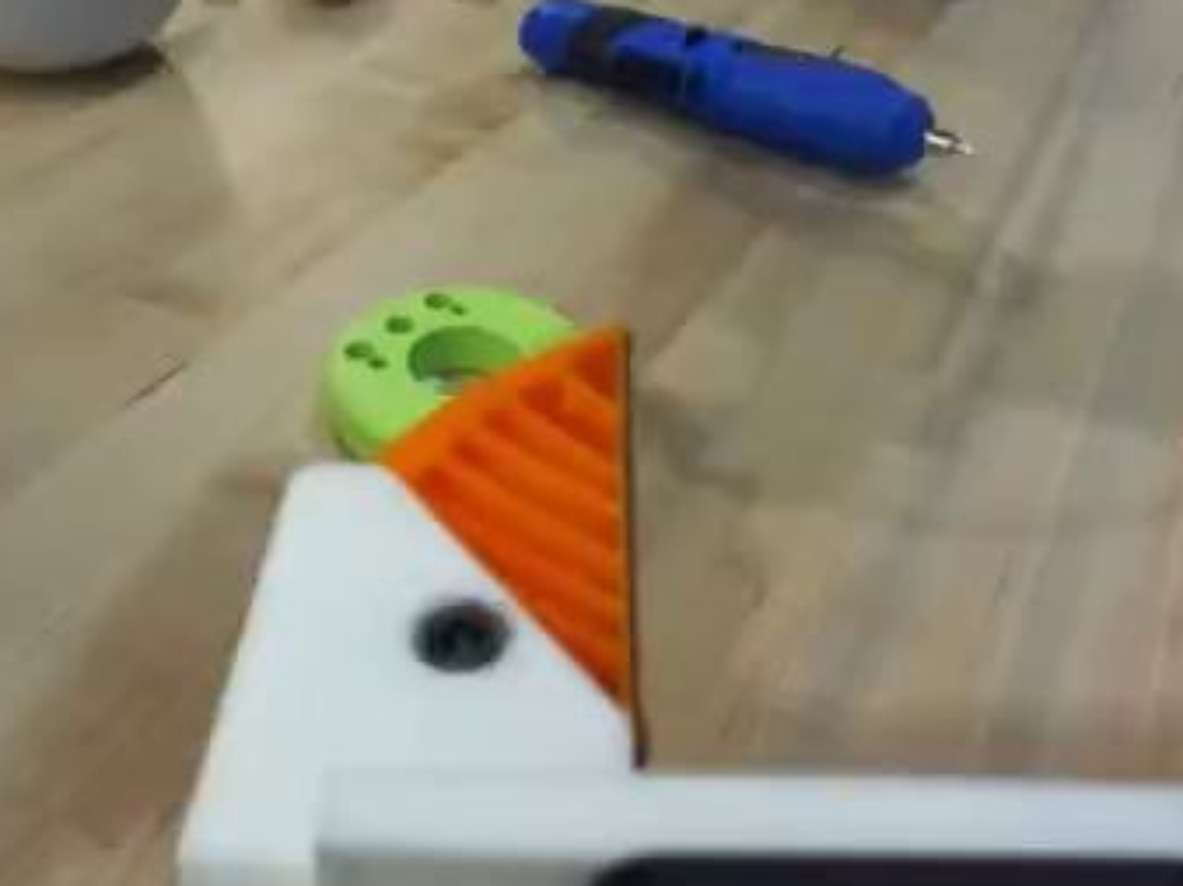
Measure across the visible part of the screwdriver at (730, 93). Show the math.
Real span ≈ 4.5 cm
Opposite edges: (719, 133), (747, 39)
Span in the image = √((747 - 719)² + (133 - 39)²) = 98 px
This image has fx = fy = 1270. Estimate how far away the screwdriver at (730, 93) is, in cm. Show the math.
Distance from the camera = focal length × real span / span in the image = 1270 × 4.5 / 98 = 58.3 cm
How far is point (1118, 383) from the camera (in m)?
0.478
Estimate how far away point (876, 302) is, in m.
0.506
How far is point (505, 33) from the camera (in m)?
0.682
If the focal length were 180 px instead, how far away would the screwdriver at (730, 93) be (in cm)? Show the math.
Distance from the camera = focal length × real span / span in the image = 180 × 4.5 / 98 = 8.3 cm
